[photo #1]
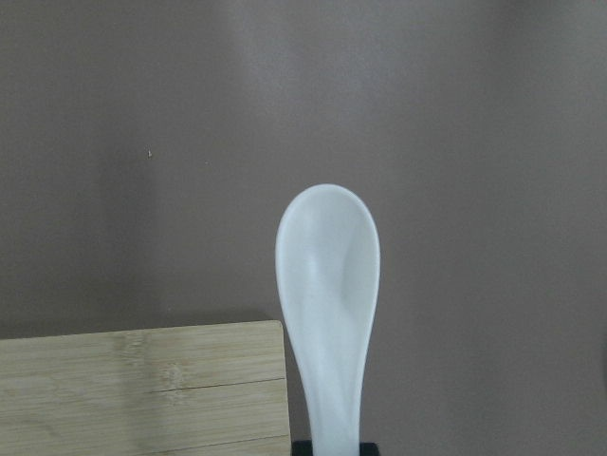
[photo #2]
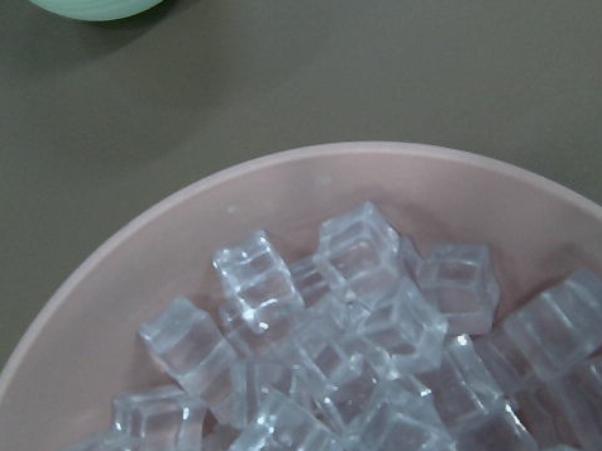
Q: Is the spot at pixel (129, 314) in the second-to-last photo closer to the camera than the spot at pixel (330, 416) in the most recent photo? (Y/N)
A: N
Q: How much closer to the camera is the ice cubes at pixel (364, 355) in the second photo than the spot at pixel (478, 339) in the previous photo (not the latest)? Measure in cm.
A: 12.5 centimeters
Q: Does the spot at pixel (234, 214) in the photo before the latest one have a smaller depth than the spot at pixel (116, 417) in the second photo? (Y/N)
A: N
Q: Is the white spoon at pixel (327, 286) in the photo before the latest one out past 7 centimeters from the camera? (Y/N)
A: Y
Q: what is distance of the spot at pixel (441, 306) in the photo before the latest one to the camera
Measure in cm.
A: 30.3 centimeters
